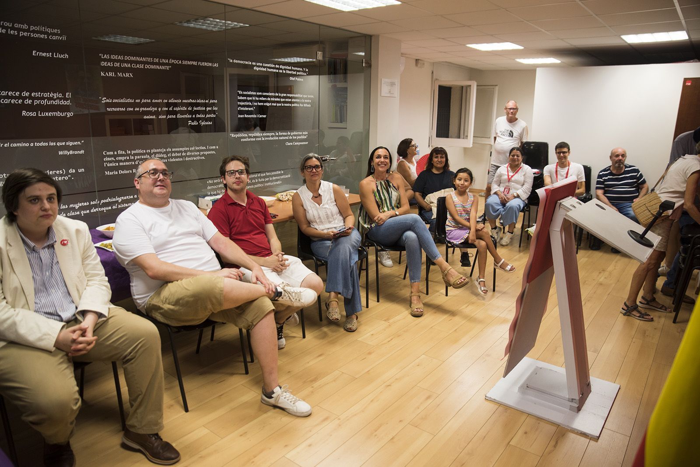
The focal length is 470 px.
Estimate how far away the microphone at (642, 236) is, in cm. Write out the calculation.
Edges: (666, 200), (642, 245)
Real span parallel to the image plane ≈ 22.2 cm
Span in pixels = √((666 − 642)² + (245 − 200)²) = 51 px
Depth = focal length × real span / span in pixels = 470 × 22.2 / 51 = 204.6 cm
